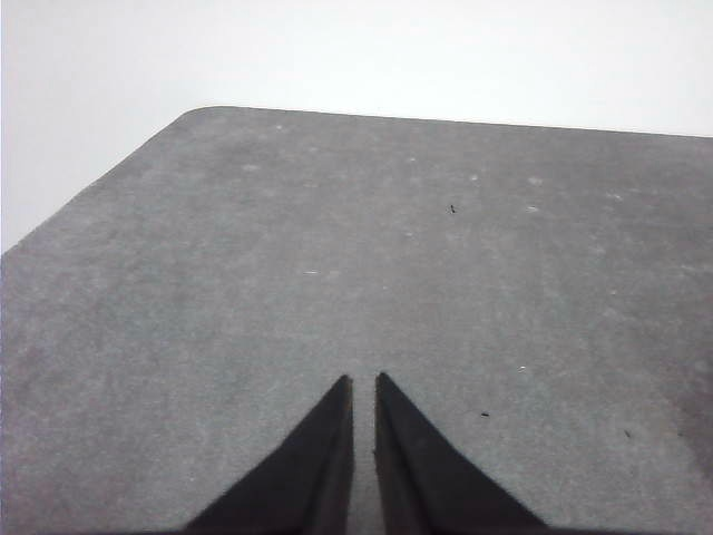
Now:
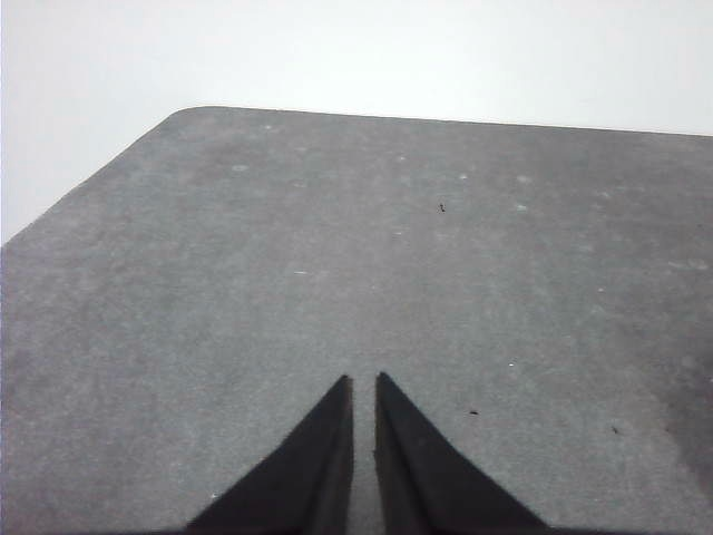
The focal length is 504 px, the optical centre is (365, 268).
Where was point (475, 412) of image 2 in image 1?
[486, 414]
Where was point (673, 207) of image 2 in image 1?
[686, 210]
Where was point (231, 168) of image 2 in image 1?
[242, 168]
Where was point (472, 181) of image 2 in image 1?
[483, 182]
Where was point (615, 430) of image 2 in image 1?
[627, 434]
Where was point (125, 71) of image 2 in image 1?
[137, 71]
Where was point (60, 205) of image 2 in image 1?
[73, 204]
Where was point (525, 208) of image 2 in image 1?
[536, 210]
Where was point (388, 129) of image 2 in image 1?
[398, 130]
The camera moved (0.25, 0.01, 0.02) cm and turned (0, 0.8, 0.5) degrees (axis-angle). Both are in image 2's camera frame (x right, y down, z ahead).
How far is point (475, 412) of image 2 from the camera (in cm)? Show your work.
Same point in image 1: (486, 414)
Lens distortion: small
Without the rotation = (486, 414) rotated by (0, -0.8, -0.5) degrees = (480, 412)
Disparity in x = 480 - 475 = 5 px, too small to triangulate
Estimated depth ≈ 27.0 cm
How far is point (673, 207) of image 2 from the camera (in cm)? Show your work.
Same point in image 1: (686, 210)
Lens distortion: small
Without the rotation = (686, 210) rotated by (0, -0.8, -0.5) degrees = (676, 208)
Disparity in x = 676 - 673 = 3 px, too small to triangulate
Estimated depth ≈ 50.0 cm
